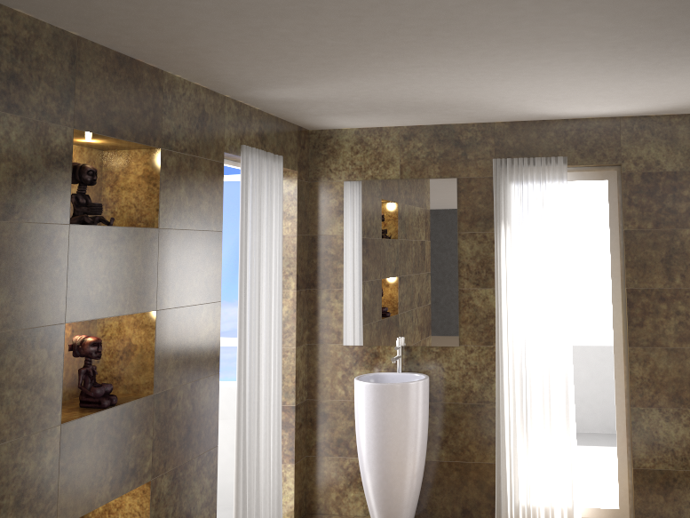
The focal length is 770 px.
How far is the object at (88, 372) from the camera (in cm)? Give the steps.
Edges: (86, 335), (100, 408)
Actual span: about 29.9 cm
Apparent span = sqrt((100 - 86)^2 + (408 - 335)^2) = 74 px
Depth = focal length * actual span / apparent span = 770 * 29.9 / 74 = 311.1 cm
